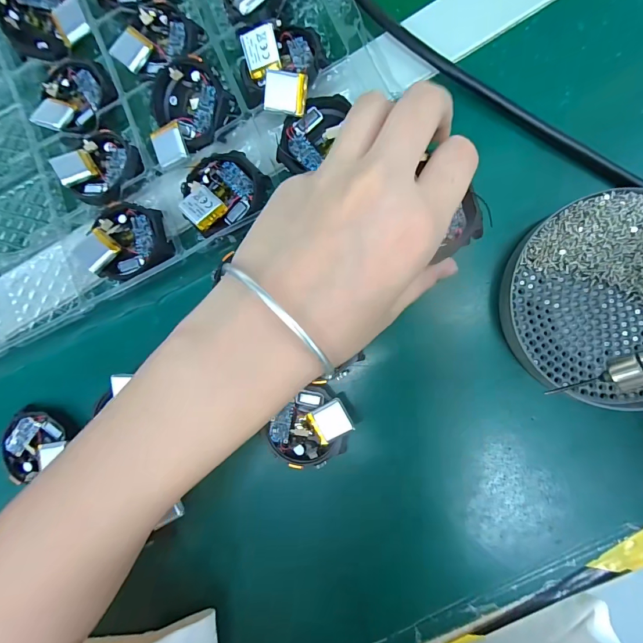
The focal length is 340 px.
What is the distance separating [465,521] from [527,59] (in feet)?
1.003

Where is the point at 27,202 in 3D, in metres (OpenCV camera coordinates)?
(-0.206, -0.083, 0.257)

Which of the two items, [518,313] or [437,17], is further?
[437,17]

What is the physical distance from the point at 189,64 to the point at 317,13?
0.280 ft

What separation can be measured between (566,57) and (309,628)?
1.313 ft

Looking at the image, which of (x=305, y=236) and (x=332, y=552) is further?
(x=332, y=552)

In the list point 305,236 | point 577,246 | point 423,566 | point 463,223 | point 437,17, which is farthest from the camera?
point 423,566

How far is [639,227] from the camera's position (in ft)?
0.552

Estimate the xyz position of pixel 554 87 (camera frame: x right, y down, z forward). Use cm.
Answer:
(13.8, -13.7, 19.4)

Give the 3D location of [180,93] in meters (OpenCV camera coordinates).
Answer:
(-0.090, -0.147, 0.231)

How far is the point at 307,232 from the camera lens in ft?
0.403

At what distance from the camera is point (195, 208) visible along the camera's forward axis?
210 millimetres

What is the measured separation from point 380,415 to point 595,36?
0.276 meters

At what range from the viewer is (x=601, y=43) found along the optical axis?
0.191m

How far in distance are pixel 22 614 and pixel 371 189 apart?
0.682ft

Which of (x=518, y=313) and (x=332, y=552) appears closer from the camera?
(x=518, y=313)

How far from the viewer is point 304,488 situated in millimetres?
256

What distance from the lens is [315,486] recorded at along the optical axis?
25.8 centimetres

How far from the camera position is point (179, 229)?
0.744 ft

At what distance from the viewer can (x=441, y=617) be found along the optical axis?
0.192 m

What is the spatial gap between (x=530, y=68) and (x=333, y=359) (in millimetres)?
214

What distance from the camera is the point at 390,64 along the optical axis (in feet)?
0.697

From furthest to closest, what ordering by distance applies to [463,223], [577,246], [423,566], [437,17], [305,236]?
[423,566] > [437,17] > [577,246] > [463,223] > [305,236]
